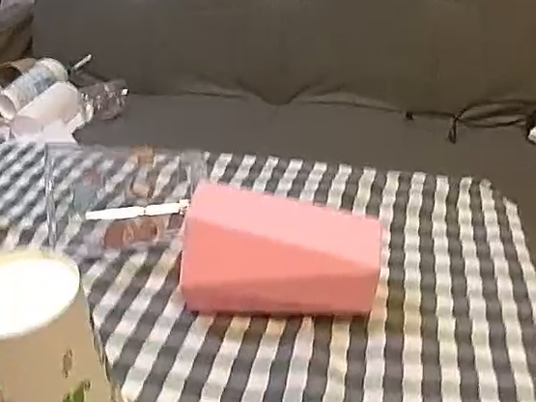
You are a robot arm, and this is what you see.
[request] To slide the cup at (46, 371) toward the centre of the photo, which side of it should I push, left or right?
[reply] left
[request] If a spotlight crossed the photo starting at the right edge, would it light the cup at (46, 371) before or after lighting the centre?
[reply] after
